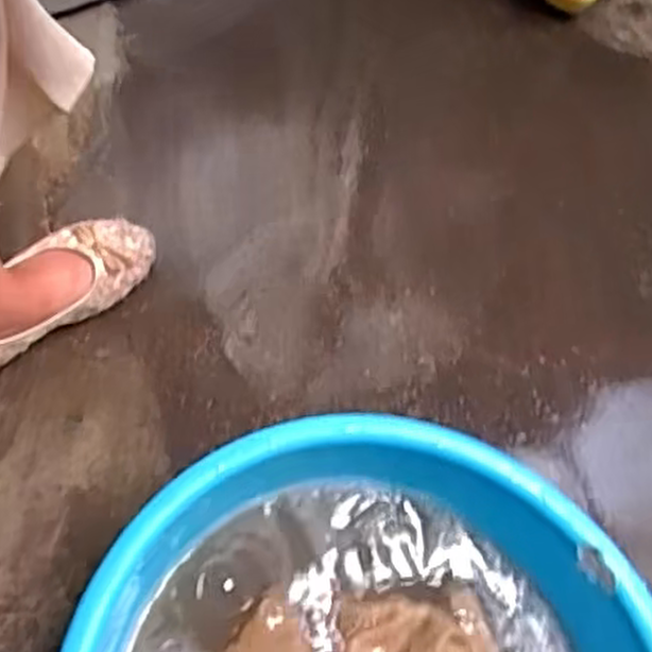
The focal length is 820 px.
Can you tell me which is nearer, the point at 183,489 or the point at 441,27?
the point at 183,489

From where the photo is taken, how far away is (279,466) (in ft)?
1.927

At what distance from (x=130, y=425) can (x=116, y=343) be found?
0.257 feet

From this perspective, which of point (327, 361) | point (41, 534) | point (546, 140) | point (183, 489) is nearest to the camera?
point (183, 489)

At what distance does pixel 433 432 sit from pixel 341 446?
64 millimetres

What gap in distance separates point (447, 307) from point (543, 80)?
0.319 metres

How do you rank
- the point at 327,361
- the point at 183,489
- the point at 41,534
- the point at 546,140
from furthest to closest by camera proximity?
the point at 546,140 → the point at 327,361 → the point at 41,534 → the point at 183,489

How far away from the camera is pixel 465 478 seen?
0.591m

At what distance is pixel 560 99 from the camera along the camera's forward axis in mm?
911

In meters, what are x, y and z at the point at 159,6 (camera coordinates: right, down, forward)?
(-0.198, -0.382, 0.929)

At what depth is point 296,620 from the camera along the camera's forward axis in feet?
1.896

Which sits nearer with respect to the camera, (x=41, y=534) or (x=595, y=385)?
(x=41, y=534)

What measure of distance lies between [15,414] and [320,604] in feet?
0.980

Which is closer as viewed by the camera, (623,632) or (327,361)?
(623,632)

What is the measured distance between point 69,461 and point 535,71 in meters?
0.652

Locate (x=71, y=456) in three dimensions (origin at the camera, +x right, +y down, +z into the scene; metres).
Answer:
(-0.212, 0.107, 0.675)

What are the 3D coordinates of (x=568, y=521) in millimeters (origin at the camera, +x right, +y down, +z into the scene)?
(156, 126, 577)

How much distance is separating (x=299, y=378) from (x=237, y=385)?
56 mm

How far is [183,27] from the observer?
0.934 m

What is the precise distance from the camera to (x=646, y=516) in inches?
28.69

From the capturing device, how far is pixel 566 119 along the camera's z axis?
89.8 cm

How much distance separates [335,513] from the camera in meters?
0.615

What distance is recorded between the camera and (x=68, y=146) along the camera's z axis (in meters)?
0.823
